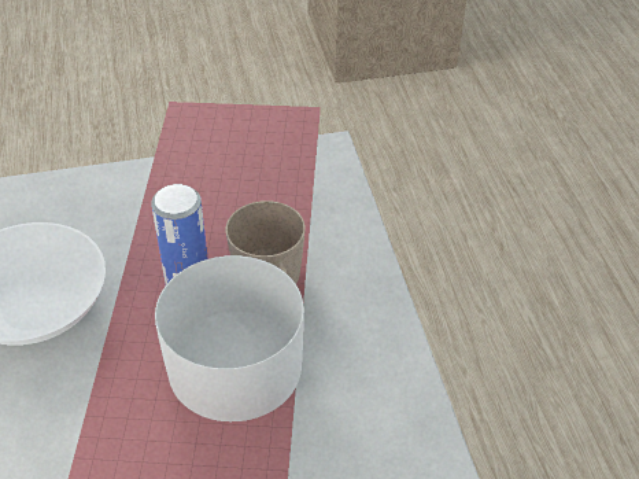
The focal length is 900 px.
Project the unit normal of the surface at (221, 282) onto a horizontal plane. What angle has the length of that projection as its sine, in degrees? about 89 degrees
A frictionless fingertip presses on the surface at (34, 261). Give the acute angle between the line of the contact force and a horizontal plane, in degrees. about 51 degrees
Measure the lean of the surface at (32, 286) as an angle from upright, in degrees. about 89 degrees
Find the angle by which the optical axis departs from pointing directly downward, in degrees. about 45 degrees
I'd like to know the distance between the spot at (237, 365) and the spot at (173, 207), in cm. about 18.3 centimeters
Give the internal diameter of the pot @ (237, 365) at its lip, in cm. about 14.8 centimeters
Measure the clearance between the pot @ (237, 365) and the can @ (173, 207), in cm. about 3.4 centimeters
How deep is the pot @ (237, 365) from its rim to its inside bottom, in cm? about 8.8 centimeters
